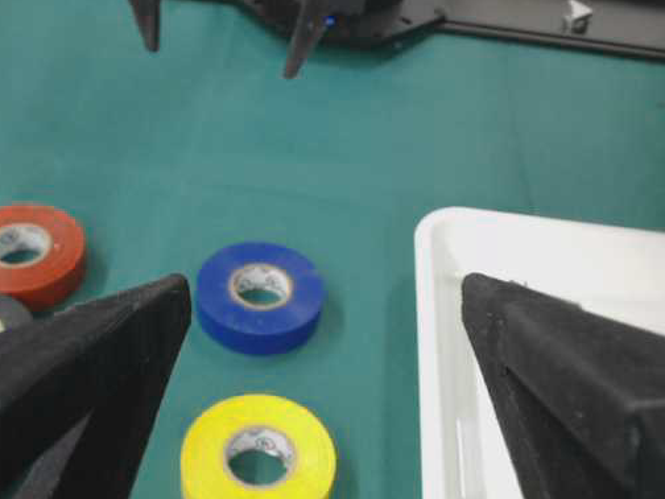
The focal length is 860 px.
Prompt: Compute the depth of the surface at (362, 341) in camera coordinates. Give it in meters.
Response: ~0.477 m.

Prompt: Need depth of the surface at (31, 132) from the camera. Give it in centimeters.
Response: ~57.2 cm.

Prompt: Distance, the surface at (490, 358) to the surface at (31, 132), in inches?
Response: ~19.6 in.

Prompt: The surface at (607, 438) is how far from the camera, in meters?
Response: ~0.093 m.

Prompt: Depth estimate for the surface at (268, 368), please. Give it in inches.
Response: ~17.9 in.

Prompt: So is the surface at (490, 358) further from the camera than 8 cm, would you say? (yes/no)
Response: Yes.

